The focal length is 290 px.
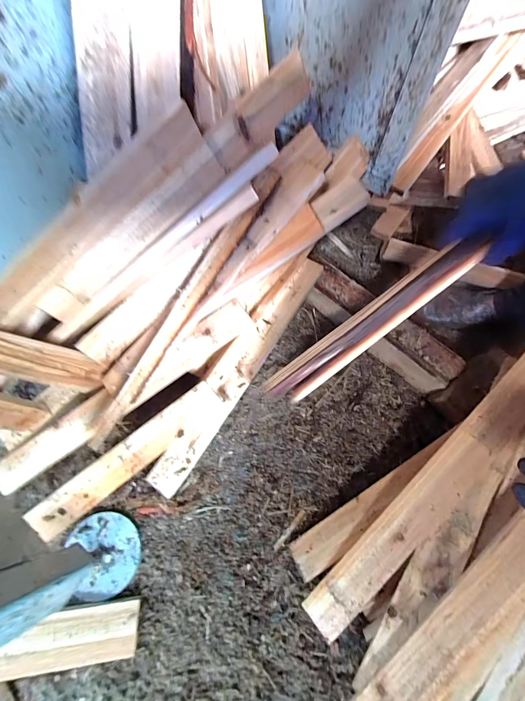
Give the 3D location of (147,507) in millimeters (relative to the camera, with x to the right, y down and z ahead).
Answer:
(-185, 252, 466)

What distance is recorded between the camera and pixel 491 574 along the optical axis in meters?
0.334

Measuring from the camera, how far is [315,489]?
1.604ft

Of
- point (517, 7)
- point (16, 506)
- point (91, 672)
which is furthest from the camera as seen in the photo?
point (517, 7)

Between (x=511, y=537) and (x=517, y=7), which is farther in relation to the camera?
(x=517, y=7)

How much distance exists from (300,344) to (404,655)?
0.455 m

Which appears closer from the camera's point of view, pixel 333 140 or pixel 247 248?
pixel 247 248

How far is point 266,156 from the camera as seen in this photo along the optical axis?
15.12 inches

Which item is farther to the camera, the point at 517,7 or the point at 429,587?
the point at 517,7

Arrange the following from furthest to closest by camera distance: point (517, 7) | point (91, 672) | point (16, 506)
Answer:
point (517, 7) → point (16, 506) → point (91, 672)

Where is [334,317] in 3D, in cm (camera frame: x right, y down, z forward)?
(14.8, -6.8, 59.6)

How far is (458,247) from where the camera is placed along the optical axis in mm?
369

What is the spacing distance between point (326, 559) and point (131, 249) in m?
0.528

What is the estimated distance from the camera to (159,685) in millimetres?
389

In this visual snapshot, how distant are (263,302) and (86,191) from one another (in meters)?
0.293

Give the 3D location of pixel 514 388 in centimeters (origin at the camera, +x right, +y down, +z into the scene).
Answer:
(34.0, 5.1, 39.2)

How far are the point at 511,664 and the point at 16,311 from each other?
741 millimetres

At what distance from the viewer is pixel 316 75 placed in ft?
1.613

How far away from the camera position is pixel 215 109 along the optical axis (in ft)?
1.345

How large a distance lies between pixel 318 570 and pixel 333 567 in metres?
0.023

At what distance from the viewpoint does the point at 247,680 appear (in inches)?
15.52

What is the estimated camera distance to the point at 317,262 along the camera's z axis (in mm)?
571

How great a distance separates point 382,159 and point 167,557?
0.751 metres
